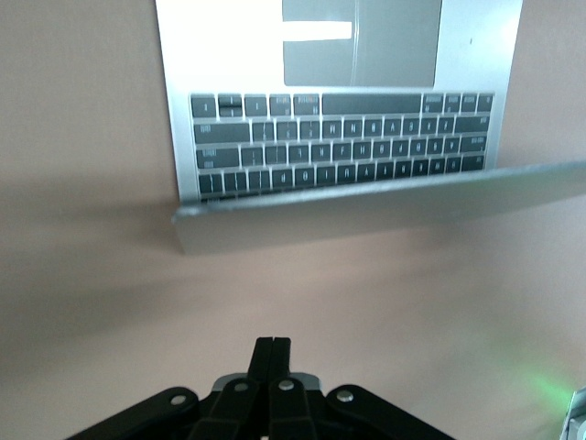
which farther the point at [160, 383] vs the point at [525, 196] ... The point at [525, 196].
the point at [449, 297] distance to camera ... 40cm.
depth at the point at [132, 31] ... 23cm.
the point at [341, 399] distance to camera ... 11cm.
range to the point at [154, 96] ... 24cm.
